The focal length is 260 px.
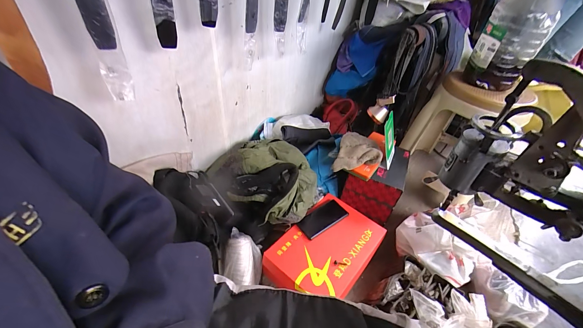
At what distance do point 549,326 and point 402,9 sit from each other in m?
1.07

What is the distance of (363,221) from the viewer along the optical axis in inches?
29.95

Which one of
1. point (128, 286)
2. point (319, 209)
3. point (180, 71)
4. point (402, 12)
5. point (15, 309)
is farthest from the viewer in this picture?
point (402, 12)

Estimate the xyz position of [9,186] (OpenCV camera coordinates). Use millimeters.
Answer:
(-165, 13, 154)

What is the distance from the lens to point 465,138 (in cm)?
34.9

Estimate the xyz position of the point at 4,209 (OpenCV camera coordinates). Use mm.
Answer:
(-163, 26, 150)

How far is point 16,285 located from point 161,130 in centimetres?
53.9

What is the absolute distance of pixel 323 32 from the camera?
822 millimetres

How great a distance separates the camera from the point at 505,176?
331 mm

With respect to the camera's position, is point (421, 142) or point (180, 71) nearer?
point (180, 71)

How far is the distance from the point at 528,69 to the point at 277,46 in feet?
1.82

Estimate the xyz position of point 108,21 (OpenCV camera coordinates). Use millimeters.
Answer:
(-261, -204, 377)

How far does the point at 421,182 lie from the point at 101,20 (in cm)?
101.9

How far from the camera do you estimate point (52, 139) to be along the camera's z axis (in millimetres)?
191

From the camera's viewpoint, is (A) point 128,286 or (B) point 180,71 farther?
(B) point 180,71

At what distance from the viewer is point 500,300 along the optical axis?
2.122ft

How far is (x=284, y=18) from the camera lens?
71.2 cm

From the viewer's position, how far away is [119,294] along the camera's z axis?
20.9 centimetres

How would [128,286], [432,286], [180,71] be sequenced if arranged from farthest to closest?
[432,286] > [180,71] > [128,286]

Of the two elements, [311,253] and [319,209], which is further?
[319,209]

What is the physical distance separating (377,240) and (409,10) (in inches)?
35.30

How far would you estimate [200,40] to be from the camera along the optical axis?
22.36 inches

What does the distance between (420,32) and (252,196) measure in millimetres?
630
